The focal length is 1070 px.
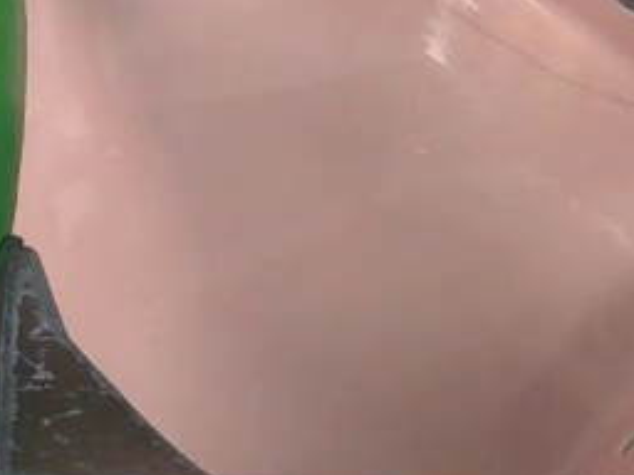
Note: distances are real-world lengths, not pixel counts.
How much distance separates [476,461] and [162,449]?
7.65 inches

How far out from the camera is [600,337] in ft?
0.89

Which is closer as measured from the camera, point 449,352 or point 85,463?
point 85,463

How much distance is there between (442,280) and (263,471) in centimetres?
6.2

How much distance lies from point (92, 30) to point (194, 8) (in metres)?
0.03

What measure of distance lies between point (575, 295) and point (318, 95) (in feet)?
0.25

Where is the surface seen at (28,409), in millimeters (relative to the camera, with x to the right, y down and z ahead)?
(-23, 14, 86)

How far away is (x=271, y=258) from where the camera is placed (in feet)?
0.90

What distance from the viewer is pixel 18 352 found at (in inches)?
3.86

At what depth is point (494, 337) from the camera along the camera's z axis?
0.27 m

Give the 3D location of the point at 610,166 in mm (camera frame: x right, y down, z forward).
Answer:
(66, -17, 278)

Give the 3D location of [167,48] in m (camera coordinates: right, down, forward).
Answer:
(-0.039, -0.050, 0.282)

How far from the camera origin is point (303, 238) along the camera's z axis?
0.902ft

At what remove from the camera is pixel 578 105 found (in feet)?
0.92

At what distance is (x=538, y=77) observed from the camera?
0.28 meters

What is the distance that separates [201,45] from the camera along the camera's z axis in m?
0.28

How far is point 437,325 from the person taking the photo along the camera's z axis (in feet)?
0.89

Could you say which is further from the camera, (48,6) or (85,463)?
(48,6)

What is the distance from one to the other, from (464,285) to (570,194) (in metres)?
0.03

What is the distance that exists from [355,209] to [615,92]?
0.07 meters
